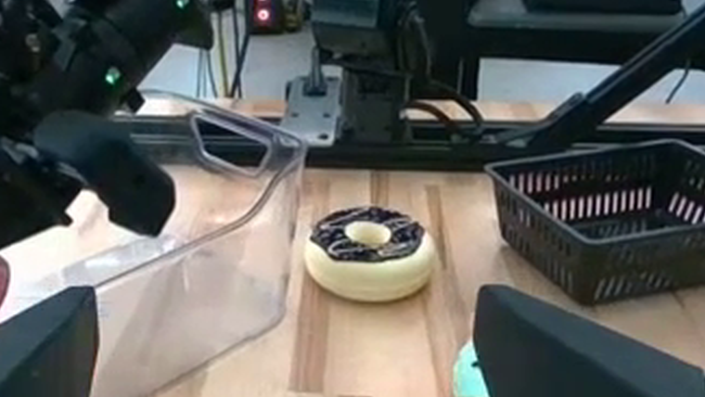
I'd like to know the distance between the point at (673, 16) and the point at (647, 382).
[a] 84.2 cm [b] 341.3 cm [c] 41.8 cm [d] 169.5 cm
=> [a] 84.2 cm
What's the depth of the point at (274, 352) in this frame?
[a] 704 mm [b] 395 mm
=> [b] 395 mm
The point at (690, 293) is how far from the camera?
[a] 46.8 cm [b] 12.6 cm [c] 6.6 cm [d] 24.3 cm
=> [a] 46.8 cm
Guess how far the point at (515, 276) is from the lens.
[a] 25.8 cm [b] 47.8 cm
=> [b] 47.8 cm
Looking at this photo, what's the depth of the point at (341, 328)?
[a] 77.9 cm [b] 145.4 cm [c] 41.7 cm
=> [c] 41.7 cm
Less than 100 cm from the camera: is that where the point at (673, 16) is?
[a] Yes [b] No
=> [a] Yes
